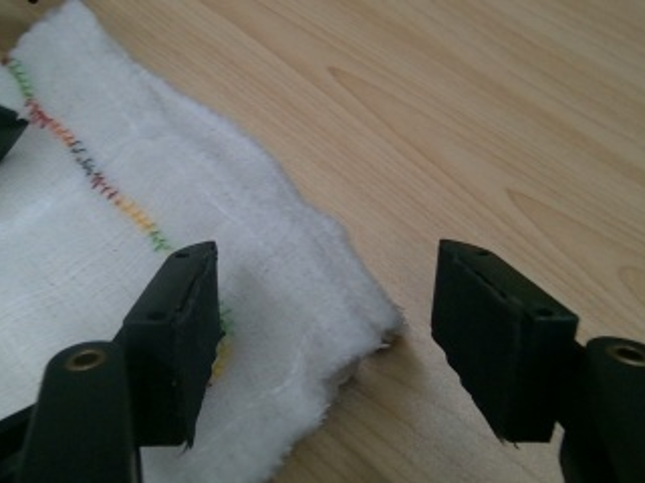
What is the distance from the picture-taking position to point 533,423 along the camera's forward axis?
0.238 ft

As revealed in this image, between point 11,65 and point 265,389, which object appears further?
point 11,65

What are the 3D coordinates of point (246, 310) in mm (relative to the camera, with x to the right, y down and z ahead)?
(-16, 15, 93)

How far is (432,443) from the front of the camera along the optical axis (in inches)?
4.22

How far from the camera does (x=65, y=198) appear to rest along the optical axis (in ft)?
0.383

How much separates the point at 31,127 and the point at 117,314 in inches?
2.82

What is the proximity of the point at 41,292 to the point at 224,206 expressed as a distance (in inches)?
1.76

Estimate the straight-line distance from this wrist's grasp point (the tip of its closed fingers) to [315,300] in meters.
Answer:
0.019

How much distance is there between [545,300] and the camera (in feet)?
0.232

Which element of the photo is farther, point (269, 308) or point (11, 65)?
point (11, 65)

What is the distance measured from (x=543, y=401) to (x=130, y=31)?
0.171 metres

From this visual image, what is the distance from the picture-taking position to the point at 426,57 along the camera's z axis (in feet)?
0.557

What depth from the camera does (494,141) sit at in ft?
0.506

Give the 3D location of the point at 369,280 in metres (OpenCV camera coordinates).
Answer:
(0.012, 0.010, 0.116)

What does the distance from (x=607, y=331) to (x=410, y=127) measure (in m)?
0.085

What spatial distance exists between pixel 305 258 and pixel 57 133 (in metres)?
0.085

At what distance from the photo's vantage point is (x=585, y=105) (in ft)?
0.552

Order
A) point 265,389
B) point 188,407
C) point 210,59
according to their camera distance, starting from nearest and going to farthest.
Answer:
point 188,407
point 265,389
point 210,59

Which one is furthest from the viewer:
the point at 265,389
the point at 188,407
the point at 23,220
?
the point at 23,220

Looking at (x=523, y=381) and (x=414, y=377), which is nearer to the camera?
(x=523, y=381)

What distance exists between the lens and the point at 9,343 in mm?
86

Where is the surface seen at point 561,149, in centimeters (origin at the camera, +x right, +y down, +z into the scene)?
(8.2, -3.2, 15.6)

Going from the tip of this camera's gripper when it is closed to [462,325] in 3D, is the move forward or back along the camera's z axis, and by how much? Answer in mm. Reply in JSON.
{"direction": "back", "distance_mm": 27}

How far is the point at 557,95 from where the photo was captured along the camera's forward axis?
16.9cm

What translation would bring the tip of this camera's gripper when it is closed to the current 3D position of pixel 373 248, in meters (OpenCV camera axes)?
(0.015, -0.007, 0.017)

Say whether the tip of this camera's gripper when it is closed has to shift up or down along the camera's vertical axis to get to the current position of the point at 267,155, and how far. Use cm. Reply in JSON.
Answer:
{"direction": "up", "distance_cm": 3.5}
